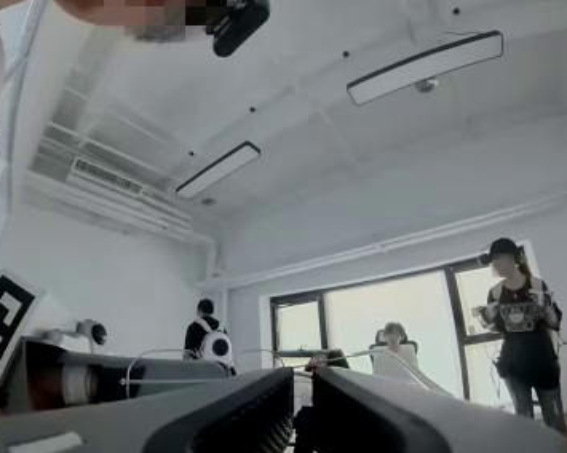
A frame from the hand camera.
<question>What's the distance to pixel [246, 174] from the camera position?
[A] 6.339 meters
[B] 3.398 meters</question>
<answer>[B] 3.398 meters</answer>
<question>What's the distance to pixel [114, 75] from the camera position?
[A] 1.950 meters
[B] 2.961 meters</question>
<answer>[A] 1.950 meters</answer>
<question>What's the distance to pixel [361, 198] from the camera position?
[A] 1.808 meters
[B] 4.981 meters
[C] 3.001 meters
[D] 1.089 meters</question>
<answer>[C] 3.001 meters</answer>
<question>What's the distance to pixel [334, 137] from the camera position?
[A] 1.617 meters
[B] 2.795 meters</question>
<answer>[B] 2.795 meters</answer>
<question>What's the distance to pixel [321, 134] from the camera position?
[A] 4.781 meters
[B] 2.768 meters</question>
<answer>[B] 2.768 meters</answer>
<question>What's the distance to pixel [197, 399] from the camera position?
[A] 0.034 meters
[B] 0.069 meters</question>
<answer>[B] 0.069 meters</answer>
